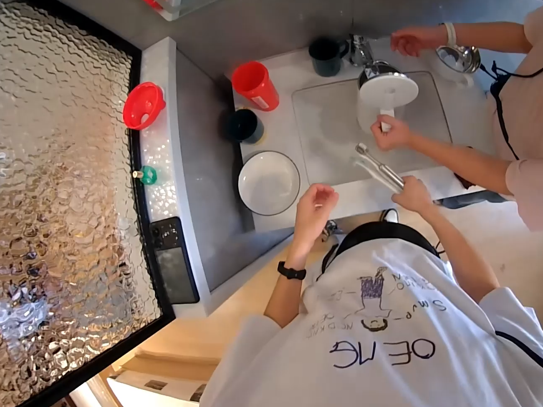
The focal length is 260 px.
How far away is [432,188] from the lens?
589 millimetres

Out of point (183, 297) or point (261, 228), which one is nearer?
point (183, 297)

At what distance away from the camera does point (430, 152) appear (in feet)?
1.684

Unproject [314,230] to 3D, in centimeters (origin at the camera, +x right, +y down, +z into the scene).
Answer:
(7.8, 5.0, 46.9)

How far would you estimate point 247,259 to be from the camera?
0.769 metres

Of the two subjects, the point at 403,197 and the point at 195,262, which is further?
the point at 403,197

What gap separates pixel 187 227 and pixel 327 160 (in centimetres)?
50.9

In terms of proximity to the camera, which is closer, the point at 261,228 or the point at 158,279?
the point at 158,279

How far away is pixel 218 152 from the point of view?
0.728 m

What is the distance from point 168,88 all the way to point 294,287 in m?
0.483

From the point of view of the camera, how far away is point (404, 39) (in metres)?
0.479

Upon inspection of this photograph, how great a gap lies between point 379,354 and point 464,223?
6.316 ft

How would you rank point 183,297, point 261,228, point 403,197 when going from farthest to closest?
point 261,228
point 403,197
point 183,297

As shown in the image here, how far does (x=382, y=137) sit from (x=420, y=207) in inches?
7.43

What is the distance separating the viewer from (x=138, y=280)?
1.369 ft

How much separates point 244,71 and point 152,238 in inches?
16.46

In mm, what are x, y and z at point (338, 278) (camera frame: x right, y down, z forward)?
(118, 135, 435)

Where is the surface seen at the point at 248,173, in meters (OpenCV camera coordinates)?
(-0.065, -0.085, 0.729)

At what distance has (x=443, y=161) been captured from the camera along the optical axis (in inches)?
19.81

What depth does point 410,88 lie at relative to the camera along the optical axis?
17.00 inches

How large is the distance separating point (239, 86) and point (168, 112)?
0.637 ft

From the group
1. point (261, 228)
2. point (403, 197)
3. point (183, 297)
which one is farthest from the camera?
point (261, 228)

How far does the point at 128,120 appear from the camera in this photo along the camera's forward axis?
439 millimetres
